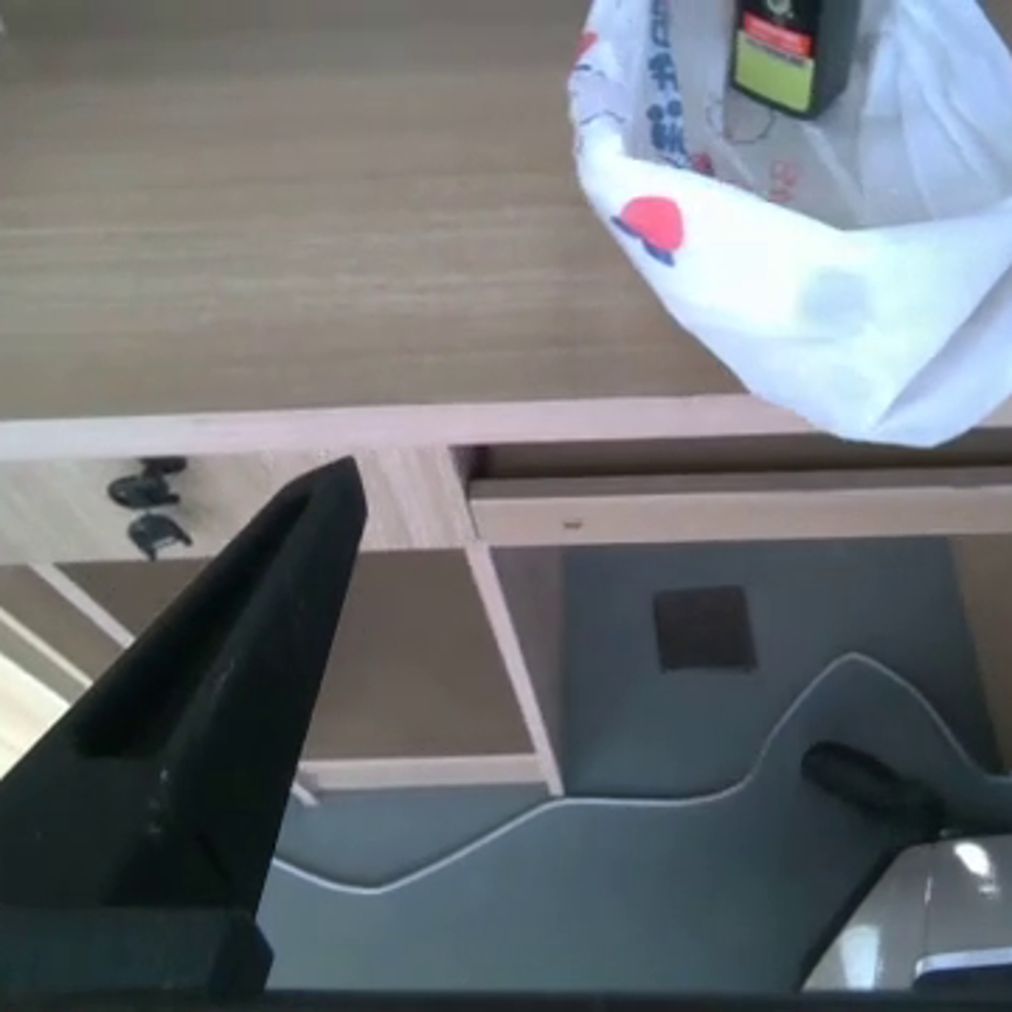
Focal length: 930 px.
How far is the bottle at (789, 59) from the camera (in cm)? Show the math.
Actual size ≈ 6.6 cm
Edges: (732, 59), (853, 59)
Apparent size = 853 - 732 = 121 px
Distance = focal length * actual size / apparent size = 930 * 6.6 / 121 = 50.7 cm
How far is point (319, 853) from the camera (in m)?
1.010
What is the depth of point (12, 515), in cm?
49.5
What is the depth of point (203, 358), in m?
0.431
